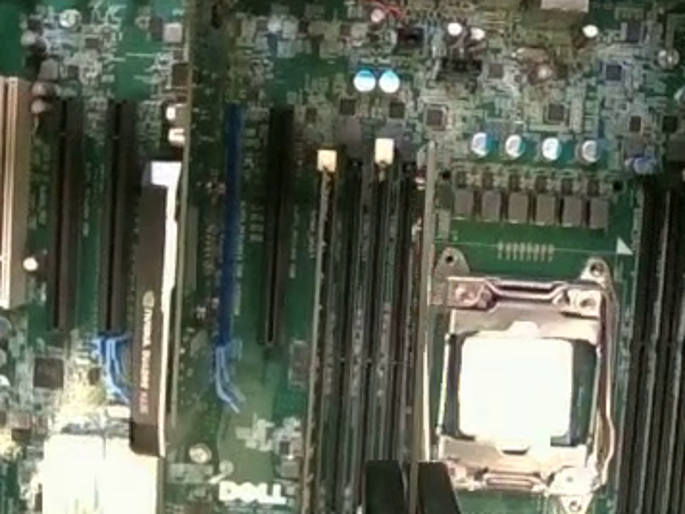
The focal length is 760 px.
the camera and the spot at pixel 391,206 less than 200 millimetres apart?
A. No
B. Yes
A

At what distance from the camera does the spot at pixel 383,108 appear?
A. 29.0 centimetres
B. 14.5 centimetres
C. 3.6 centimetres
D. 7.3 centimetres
A

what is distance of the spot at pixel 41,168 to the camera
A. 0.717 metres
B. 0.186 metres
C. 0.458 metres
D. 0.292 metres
D

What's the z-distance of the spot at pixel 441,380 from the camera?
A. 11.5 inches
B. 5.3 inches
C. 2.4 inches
A

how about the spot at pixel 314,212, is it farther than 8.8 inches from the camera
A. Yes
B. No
A

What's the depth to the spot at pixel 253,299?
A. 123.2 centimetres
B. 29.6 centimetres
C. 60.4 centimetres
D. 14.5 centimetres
B

